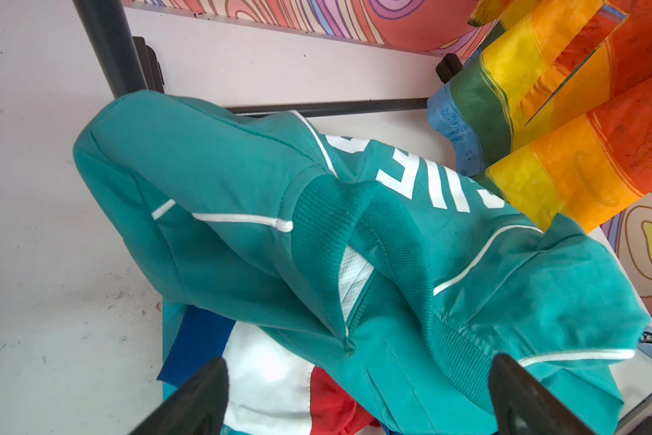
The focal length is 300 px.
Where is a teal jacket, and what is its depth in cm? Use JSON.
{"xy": [332, 240], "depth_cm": 12.5}
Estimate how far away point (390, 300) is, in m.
0.213
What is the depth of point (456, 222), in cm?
25.6
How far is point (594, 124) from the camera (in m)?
0.278
